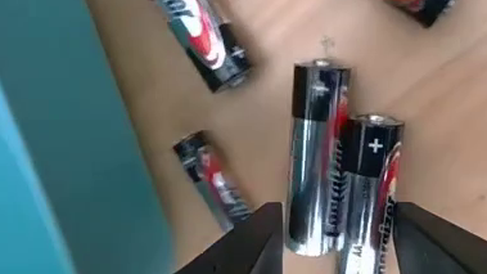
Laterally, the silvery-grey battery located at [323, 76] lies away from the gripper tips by 0.4 cm left.
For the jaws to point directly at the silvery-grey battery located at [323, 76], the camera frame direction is up.
